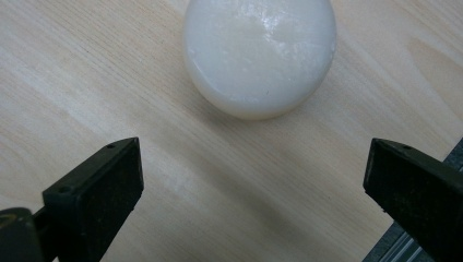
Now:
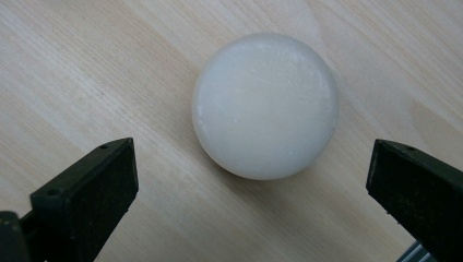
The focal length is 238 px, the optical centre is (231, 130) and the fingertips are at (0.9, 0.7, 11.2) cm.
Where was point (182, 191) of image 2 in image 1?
[179, 149]
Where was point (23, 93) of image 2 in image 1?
[2, 56]
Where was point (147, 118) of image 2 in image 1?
[137, 74]
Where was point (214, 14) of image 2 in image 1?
out of view
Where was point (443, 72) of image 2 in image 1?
[441, 5]
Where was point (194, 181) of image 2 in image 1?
[191, 138]
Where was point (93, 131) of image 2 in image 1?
[80, 92]
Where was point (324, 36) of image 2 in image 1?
out of view
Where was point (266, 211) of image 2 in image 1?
[269, 164]
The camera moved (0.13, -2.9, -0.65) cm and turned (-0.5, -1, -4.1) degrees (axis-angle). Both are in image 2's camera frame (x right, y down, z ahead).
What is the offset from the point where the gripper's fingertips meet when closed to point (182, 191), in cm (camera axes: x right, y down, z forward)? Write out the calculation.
In image 1: (179, 149)
Lens distortion: small
With the camera's turn undone = (179, 149) rotated by (0.5, 1, 4.1) degrees = (182, 143)
Parallax in y = 143 - 191 = -48 px
Pixels from centre = 143 - 130 = 13 px
Depth = (focal length * move down - pixels from centre * move ahead) / parallax = (238 * (-2.9) - 13 * (-0.65)) / (-48) = (-690.2 - (-8.45)) / (-48) = -681.75 / (-48) = 14.2 cm
Right of the camera = (x - centre x) * depth / focal length = (182 - 231) * 14.2 / 238 = -2.9 cm
Down from the camera = (y - centre y) * depth / focal length = (191 - 130) * 14.2 / 238 = 3.6 cm
Offset = (right, down, depth) - fingertips = (-2.9, 3.6, 14.2) - (0.9, 0.7, 11.2) = (-3.8, 2.9, 3.0) cm
Would closing now pinch that exact spot? no
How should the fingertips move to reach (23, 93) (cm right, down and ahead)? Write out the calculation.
In image 1: (2, 56)
Lens distortion: small
With the camera's turn undone = (2, 56) rotated by (0.5, 1, 4.1) degrees = (15, 39)
Parallax in y = 39 - 93 = -54 px
Pixels from centre = 39 - 130 = -91 px
Depth = (focal length * move down - pixels from centre * move ahead) / parallax = (238 * (-2.9) - (-91) * (-0.65)) / (-54) = (-690.2 - 59.15) / (-54) = -749.35 / (-54) = 13.9 cm
Right of the camera = (x - centre x) * depth / focal length = (23 - 231) * 13.9 / 238 = -12.1 cm
Down from the camera = (y - centre y) * depth / focal length = (93 - 130) * 13.9 / 238 = -2.2 cm
Offset = (right, down, depth) - fingertips = (-12.1, -2.2, 13.9) - (0.9, 0.7, 11.2) = (-13.0, -2.9, 2.7) cm
Would closing now pinch that exact spot? no
